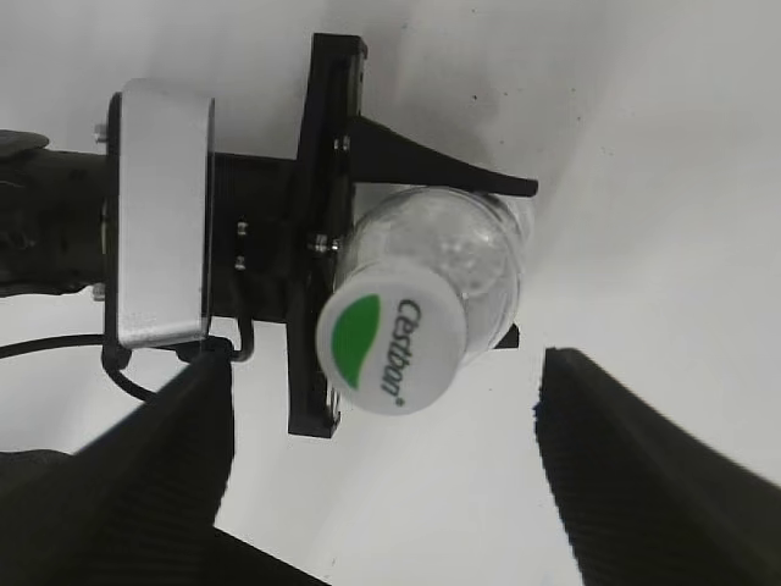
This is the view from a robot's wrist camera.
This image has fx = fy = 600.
Am I supposed to move up or down in my camera frame to point at the white cap?
up
Relative to the gripper, how far over to the left or right is the white cap? Report lengths in millimeters.
right 1
Where is the bottle left-right relative to the gripper fingers, and how far? Report lengths in millimeters.
right 8
Approach-axis distance from fingertips to the white cap, please. Report lengths in millimeters. Number only.
6
Distance the end effector must still advance to draw even with the bottle? Report lengths in millimeters. Number only.
6
